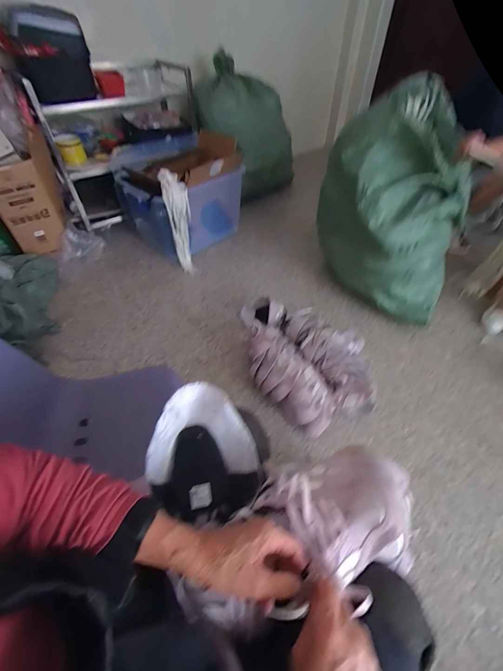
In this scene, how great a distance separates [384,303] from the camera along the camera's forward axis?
125.2 centimetres

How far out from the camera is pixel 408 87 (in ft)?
3.319

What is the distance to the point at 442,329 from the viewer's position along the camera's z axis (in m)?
1.298

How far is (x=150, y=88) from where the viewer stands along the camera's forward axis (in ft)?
5.112

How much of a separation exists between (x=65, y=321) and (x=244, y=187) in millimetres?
1411

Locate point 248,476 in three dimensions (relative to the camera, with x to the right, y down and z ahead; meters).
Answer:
(-0.004, 0.218, 0.455)

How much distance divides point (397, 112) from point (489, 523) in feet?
4.245

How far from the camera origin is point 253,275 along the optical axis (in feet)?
4.920

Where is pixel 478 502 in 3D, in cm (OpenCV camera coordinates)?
(64.0, 47.0, 83.1)

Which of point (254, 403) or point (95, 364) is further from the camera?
point (95, 364)

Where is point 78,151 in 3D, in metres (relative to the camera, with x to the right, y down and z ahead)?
(-0.875, -0.932, 1.495)

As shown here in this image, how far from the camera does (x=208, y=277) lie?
1.491 metres

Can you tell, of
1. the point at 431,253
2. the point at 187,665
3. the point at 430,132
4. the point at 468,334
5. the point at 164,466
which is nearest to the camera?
the point at 187,665

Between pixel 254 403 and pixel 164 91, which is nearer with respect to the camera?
pixel 254 403

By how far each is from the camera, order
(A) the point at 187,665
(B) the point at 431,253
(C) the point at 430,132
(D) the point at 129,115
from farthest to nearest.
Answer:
(D) the point at 129,115, (B) the point at 431,253, (C) the point at 430,132, (A) the point at 187,665

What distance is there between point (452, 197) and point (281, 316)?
73.6cm

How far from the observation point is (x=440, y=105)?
3.717 ft

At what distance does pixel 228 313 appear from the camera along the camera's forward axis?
1370mm

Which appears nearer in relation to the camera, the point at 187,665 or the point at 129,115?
the point at 187,665

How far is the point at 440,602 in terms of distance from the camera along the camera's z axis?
2.284ft

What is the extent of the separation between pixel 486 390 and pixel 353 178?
942mm

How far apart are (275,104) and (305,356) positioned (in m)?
1.504

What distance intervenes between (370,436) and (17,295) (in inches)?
61.14
